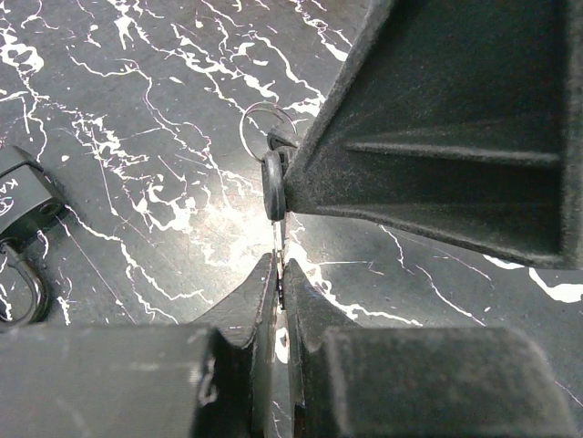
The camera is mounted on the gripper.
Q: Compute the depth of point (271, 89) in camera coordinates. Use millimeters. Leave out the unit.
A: 277
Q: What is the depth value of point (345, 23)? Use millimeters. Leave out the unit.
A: 298
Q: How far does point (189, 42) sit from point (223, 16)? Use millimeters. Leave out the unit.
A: 38
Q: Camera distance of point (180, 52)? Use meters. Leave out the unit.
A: 0.291
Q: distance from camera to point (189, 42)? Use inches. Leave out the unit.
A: 11.6
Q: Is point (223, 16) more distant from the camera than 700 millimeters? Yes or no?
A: no
